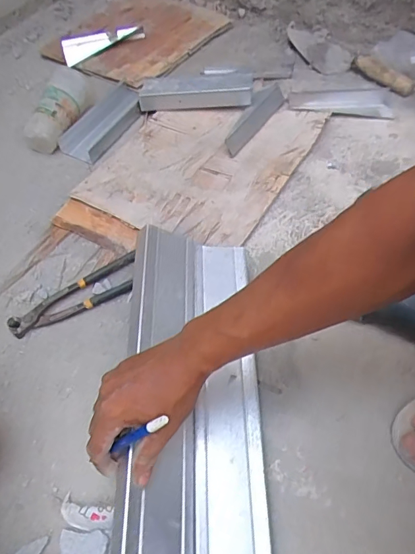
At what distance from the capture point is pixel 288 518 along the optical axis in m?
0.466

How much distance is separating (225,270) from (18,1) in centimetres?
97.5

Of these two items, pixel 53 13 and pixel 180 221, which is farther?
pixel 53 13

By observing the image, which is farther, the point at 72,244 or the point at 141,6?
the point at 141,6

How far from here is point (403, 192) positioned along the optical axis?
294mm

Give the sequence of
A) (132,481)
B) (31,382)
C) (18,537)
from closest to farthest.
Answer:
(132,481) < (18,537) < (31,382)

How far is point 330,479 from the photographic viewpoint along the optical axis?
19.22 inches

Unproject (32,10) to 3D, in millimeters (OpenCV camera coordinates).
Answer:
(-448, -682, 1117)

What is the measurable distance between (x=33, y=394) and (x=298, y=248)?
410 mm

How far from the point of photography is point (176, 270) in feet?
1.903

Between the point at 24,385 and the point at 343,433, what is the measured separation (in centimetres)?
41.0

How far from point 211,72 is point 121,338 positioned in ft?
1.965

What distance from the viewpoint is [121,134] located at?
84.0 centimetres

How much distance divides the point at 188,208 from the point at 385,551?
52.1 centimetres

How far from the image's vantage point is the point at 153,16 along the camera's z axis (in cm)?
107.4

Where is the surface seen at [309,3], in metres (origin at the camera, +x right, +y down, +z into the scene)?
(0.226, -0.602, 0.962)

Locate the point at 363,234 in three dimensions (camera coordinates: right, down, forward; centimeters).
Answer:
(11.1, -3.0, 31.0)

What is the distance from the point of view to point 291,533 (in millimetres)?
460

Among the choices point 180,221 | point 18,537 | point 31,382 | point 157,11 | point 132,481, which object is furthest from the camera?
point 157,11

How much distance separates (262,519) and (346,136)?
2.116 feet

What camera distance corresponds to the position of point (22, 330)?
0.612 metres

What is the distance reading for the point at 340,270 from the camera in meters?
0.325

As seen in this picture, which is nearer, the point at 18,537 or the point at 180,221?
the point at 18,537
